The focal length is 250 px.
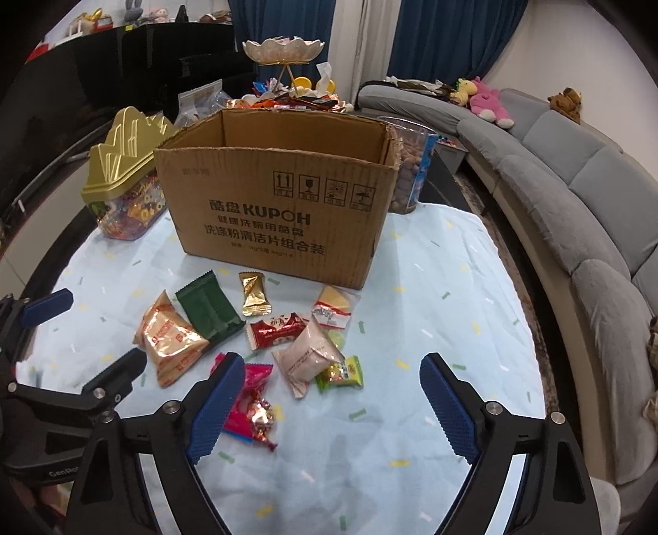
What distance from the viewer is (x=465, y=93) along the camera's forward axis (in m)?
1.624

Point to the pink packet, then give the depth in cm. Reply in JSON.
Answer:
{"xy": [251, 403], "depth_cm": 18.2}

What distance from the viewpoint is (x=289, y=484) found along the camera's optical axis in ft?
0.507

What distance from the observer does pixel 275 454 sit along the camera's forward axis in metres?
0.170

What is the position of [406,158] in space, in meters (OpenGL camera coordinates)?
(0.107, 0.181, -0.327)

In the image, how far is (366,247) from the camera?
232 millimetres

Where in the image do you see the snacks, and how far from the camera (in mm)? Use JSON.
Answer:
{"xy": [263, 342], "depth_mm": 223}

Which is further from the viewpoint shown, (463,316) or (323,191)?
(463,316)

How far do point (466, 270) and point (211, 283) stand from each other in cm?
33.3

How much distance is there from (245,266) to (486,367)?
0.302 m

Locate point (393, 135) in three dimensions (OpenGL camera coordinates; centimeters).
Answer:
(6.5, 15.7, -23.1)

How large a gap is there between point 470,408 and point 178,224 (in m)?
0.310

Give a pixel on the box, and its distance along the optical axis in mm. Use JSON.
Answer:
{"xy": [284, 206], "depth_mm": 210}

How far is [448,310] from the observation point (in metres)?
0.279

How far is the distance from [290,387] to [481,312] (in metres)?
0.244

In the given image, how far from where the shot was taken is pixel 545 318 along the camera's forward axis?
29.87 inches

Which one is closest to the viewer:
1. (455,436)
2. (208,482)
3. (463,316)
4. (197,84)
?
(455,436)

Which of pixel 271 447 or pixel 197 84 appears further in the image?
pixel 197 84

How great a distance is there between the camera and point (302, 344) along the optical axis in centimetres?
19.9

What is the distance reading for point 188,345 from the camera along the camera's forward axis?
198 millimetres
